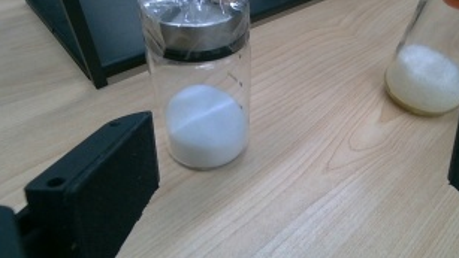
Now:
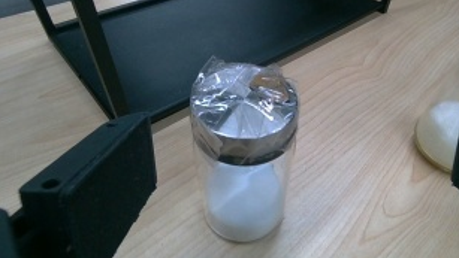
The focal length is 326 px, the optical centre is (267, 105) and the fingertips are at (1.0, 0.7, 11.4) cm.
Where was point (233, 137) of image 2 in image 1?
[177, 26]
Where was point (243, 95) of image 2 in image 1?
out of view
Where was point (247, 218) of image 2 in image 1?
[207, 141]
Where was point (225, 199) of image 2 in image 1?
[184, 121]
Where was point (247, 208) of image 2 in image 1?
[207, 131]
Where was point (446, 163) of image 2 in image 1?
[415, 103]
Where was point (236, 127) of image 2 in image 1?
[182, 19]
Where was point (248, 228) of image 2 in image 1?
[208, 153]
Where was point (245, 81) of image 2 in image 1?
out of view
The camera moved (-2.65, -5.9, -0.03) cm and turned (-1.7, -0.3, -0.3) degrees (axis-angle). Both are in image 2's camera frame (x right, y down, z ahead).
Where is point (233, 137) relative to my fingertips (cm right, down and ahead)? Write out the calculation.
Match in image 1: (177, 26)
Lens distortion: small
Without the rotation = (177, 26) rotated by (1.7, 0.3, 0.3) degrees = (179, 15)
Disparity in y = 15 − 137 = -122 px
Pixels from centre = 15 − 105 = -90 px
Depth = (focal length × move down − pixels from centre × move ahead) / disparity = (326 × (-5.9) − (-90) × (-0.03)) / (-122) = (-1923.4 − 2.7) / (-122) = -1926.1 / (-122) = 15.8 cm
Right of the camera = (x − centre x) × depth / focal length = (233 − 267) × 15.8 / 326 = -1.6 cm
Down from the camera = (y − centre y) × depth / focal length = (137 − 105) × 15.8 / 326 = 1.6 cm
From the fingertips = (right, down, depth) − fingertips = (-1.6, 1.6, 15.8) − (1.0, 0.7, 11.4) = (-2.6, 0.9, 4.4) cm
Is that point where the fingertips would close? no
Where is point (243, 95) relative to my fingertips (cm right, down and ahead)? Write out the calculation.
Match in image 1: out of view, so can't triangulate
Depth by eye ≈ 17.2 cm
Right of the camera = (x − centre x) × depth / focal length = (243 − 267) × 17.2 / 326 = -1.3 cm
Down from the camera = (y − centre y) × depth / focal length = (95 − 105) × 17.2 / 326 = -0.5 cm
From the fingertips = (right, down, depth) − fingertips = (-1.3, -0.5, 17.2) − (1.0, 0.7, 11.4) = (-2.3, -1.2, 5.8) cm
Is that point where the fingertips would close? no
